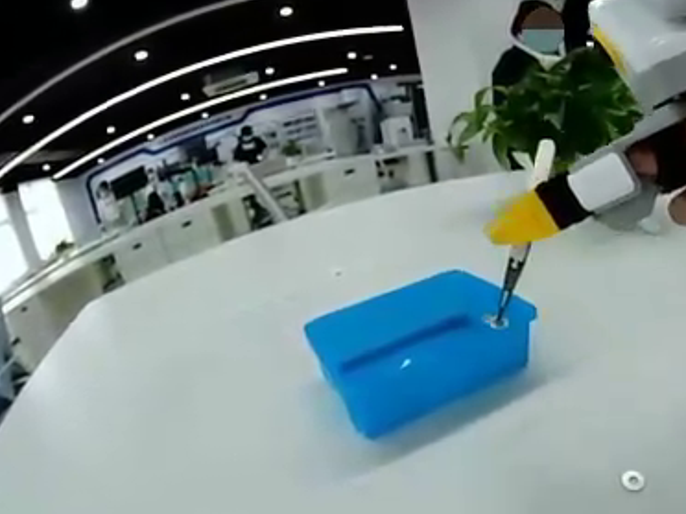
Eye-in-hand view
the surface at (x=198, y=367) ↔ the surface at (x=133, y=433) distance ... 4.6 inches
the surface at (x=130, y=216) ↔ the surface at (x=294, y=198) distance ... 94.5 inches
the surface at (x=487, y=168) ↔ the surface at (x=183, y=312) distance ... 106.7 inches
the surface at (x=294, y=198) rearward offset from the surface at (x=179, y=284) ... 163.4 inches
